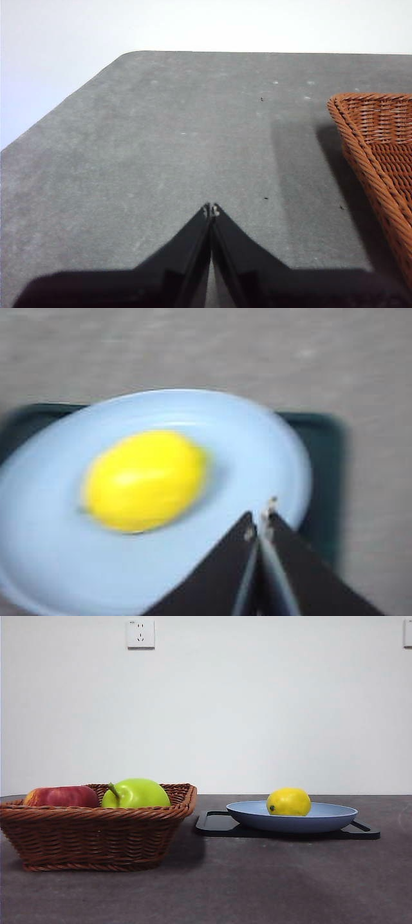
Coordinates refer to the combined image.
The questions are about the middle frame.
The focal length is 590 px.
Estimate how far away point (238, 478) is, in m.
0.402
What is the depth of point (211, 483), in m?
0.401
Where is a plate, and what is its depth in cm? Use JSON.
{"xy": [40, 548], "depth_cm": 36.2}
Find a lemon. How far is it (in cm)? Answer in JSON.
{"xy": [144, 478], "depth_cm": 34.4}
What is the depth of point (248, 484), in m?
0.395
